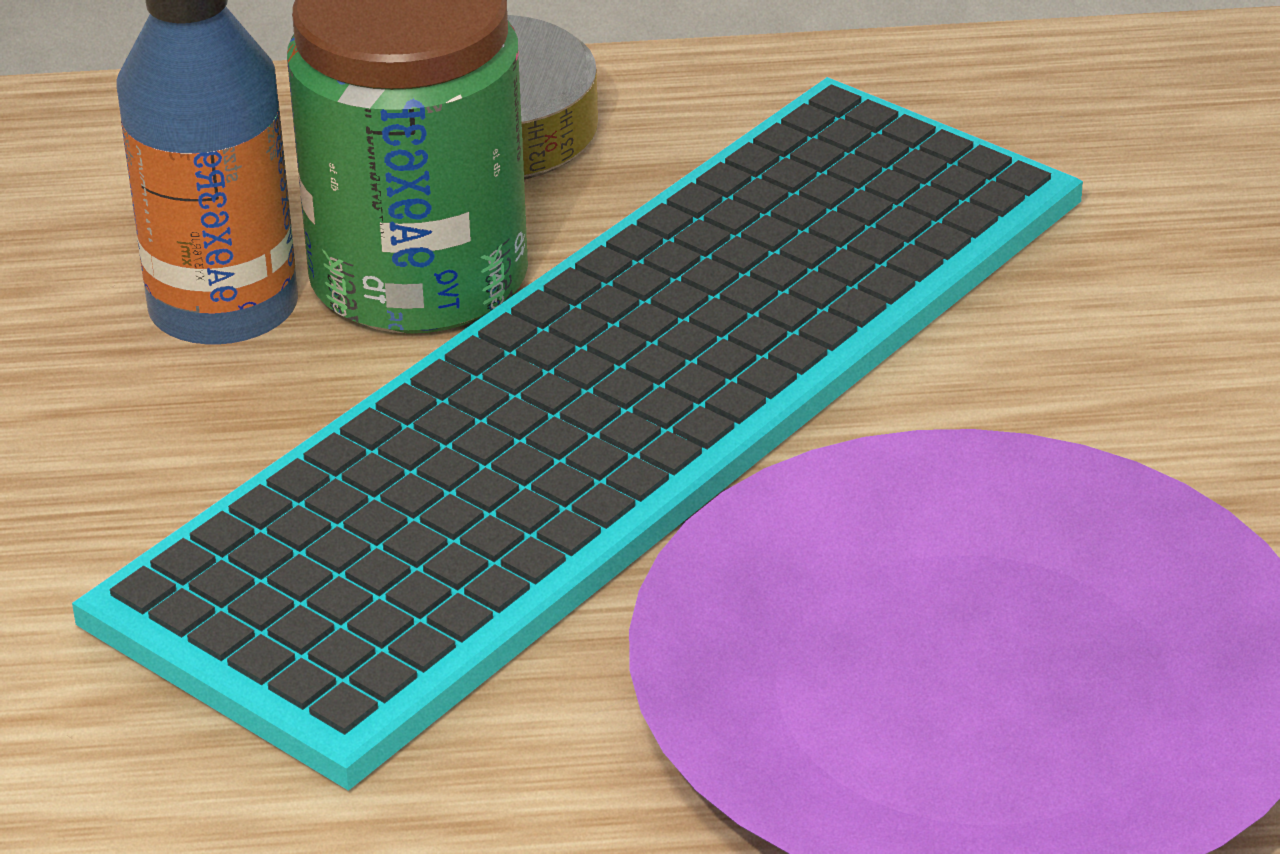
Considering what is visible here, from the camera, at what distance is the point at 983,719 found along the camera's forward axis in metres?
1.023

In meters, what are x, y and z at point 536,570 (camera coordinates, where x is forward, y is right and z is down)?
(1.066, -0.036, 0.049)

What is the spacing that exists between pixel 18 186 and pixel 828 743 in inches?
18.47

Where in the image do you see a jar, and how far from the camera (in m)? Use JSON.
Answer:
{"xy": [409, 158], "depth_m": 1.147}

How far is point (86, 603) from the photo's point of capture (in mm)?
1061

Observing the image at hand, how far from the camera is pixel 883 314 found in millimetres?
1186

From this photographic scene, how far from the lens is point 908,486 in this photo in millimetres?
1103

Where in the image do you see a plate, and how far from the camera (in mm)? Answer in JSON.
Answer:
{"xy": [967, 652], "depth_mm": 1049}

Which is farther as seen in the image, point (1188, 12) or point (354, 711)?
point (1188, 12)

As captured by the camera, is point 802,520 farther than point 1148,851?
Yes

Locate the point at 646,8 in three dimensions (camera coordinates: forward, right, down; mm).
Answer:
(2732, 6, -369)

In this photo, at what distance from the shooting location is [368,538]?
108.3 cm

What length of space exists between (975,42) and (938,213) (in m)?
0.163

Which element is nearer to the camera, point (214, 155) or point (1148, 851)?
point (1148, 851)

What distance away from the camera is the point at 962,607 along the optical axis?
3.500 feet

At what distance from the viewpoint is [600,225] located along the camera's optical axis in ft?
4.137

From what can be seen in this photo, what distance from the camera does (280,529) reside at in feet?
3.560

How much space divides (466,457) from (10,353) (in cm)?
20.3

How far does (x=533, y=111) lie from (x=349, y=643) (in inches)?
12.24
